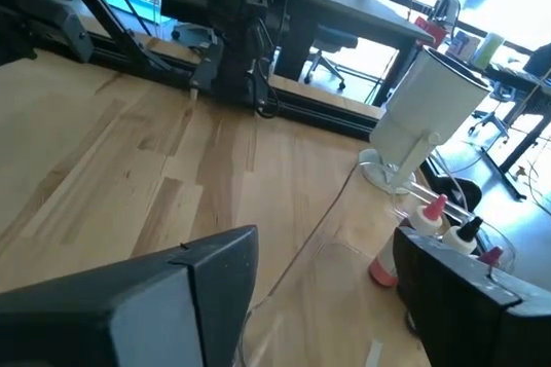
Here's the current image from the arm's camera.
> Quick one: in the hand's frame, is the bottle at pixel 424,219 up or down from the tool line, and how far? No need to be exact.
0.09 meters down
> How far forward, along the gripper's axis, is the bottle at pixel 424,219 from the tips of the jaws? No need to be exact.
0.19 meters
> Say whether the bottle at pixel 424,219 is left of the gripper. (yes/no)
no
